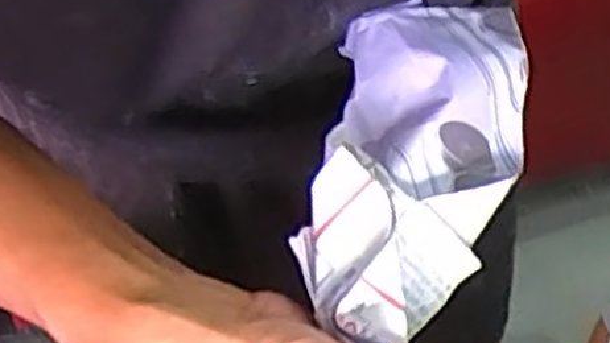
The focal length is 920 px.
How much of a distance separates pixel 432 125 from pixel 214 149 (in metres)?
0.175

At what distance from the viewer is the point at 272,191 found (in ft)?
2.036

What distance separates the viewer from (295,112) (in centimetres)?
54.8

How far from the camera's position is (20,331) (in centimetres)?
232.6

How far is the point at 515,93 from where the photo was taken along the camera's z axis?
0.453m

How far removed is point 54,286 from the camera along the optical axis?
0.362 m

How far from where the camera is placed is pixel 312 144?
1.905 feet

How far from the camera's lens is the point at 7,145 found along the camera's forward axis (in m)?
0.407

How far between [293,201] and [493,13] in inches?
8.27

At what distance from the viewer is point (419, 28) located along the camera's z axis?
466mm

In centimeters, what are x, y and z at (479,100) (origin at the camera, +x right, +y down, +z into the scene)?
(8.5, -3.4, 44.1)

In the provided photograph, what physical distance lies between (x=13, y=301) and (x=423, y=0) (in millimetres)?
251

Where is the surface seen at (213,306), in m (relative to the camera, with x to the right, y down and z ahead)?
(-0.034, 0.052, 0.354)

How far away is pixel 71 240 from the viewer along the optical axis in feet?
1.235

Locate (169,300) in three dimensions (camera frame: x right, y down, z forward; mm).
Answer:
(-51, 49, 355)

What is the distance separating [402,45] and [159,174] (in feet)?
0.646
